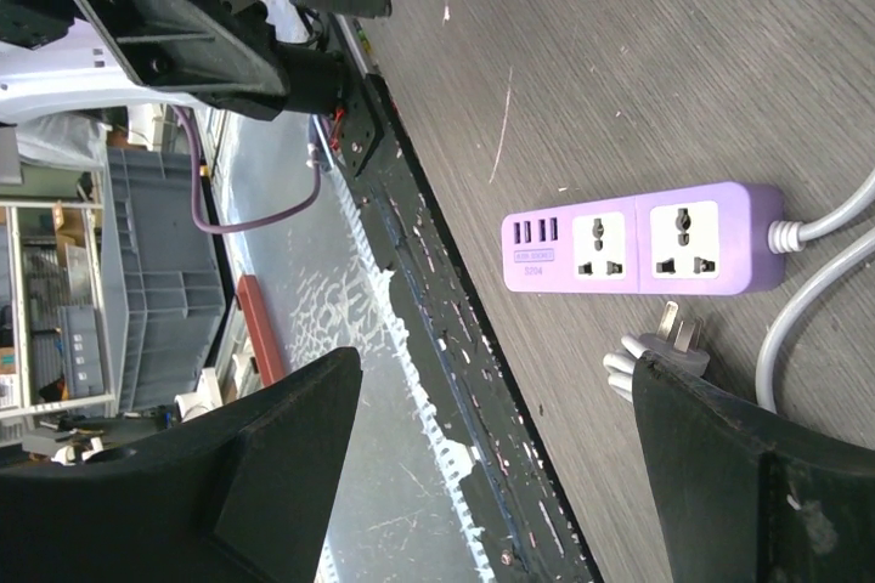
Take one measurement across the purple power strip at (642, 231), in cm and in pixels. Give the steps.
Real size ≈ 4.7 cm
Edges: (642, 194), (642, 293)
Size in pixels = 293 − 194 = 99 px
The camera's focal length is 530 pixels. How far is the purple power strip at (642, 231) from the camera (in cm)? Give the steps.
Distance from the camera = focal length × real size / size in pixels = 530 × 4.7 / 99 = 25.2 cm
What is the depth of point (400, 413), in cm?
51.1
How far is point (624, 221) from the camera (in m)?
0.260
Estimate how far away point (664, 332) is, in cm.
26.6
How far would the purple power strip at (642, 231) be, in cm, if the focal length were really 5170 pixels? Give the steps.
Distance from the camera = focal length × real size / size in pixels = 5170 × 4.7 / 99 = 245.4 cm
